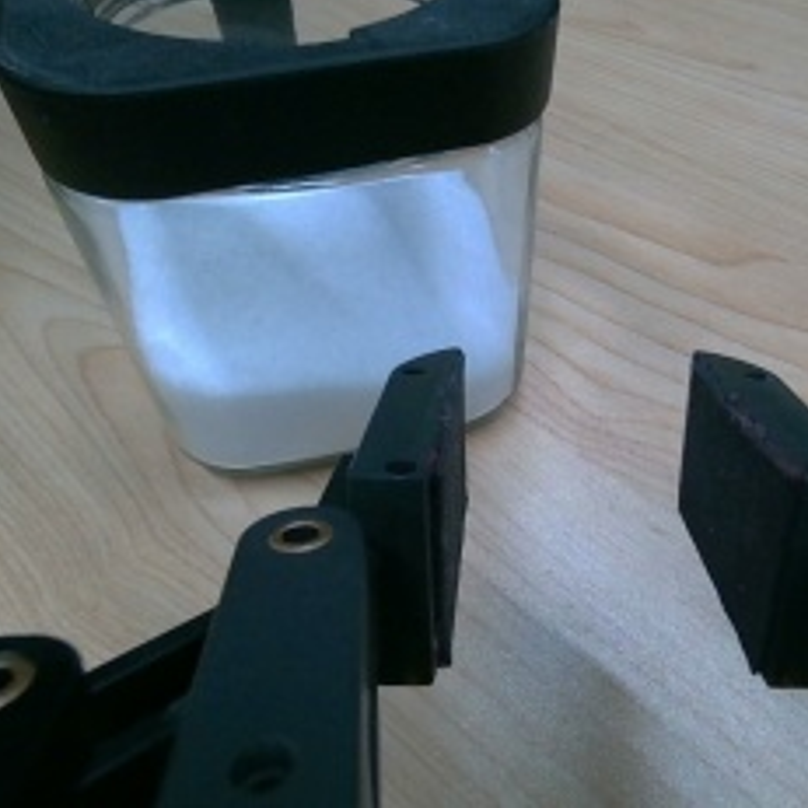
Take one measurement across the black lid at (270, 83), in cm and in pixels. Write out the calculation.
Physical size ≈ 6.6 cm
Endpoints: (1, 83), (547, 83)
Apparent size = 547 - 1 = 546 px
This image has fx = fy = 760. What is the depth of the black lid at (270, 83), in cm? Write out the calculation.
Distance from the camera = focal length × physical size / apparent size = 760 × 6.6 / 546 = 9.2 cm
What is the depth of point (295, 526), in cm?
7.2
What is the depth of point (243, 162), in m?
0.093
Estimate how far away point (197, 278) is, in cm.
10.8
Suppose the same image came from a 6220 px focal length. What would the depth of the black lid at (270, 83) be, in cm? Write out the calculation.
Distance from the camera = focal length × physical size / apparent size = 6220 × 6.6 / 546 = 75.2 cm
